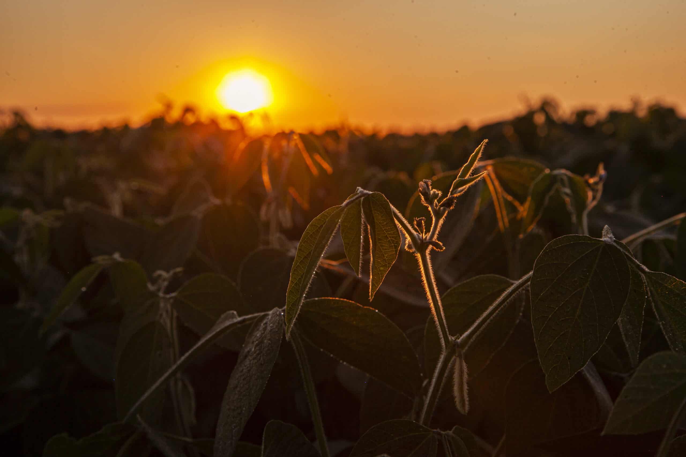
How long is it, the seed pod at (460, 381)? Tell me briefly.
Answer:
It's 3.3 centimeters long.
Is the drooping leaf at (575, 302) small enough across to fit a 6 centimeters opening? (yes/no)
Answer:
Yes.
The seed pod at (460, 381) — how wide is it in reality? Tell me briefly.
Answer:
Best guess: 0.6 centimeters.
